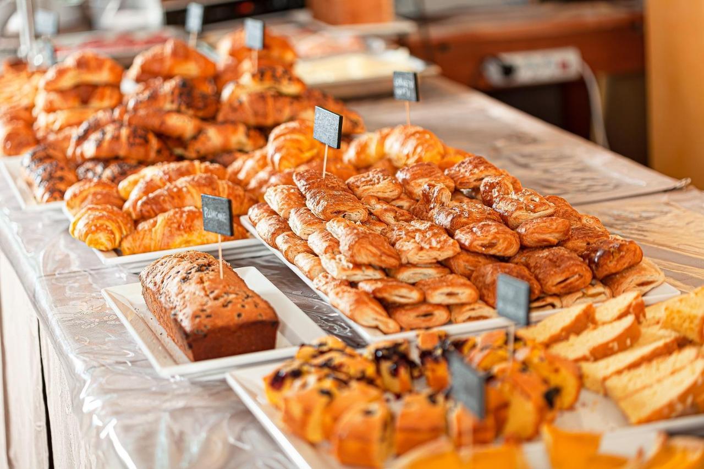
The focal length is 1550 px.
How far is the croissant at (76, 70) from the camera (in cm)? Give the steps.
Opposite edges: (42, 78), (123, 71)
Actual size: about 15.9 cm
Size in pixels = sqrt((123 - 42)^2 + (78 - 71)^2) = 81 px
Depth = focal length * actual size / size in pixels = 1550 * 15.9 / 81 = 304.3 cm
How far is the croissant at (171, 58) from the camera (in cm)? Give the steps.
Opposite edges: (126, 73), (216, 66)
Actual size: about 17.6 cm
Size in pixels = sqrt((216 - 126)^2 + (73 - 66)^2) = 90 px
Depth = focal length * actual size / size in pixels = 1550 * 17.6 / 90 = 303.1 cm
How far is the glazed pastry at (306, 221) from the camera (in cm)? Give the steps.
Opposite edges: (291, 209), (318, 230)
Actual size: about 4.6 cm
Size in pixels = sqrt((318 - 291)^2 + (230 - 209)^2) = 34 px
Depth = focal length * actual size / size in pixels = 1550 * 4.6 / 34 = 209.7 cm
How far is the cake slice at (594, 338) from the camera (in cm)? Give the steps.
Opposite edges: (552, 352), (637, 321)
Actual size: about 10.6 cm
Size in pixels = sqrt((637 - 552)^2 + (352 - 321)^2) = 90 px
Depth = focal length * actual size / size in pixels = 1550 * 10.6 / 90 = 182.6 cm
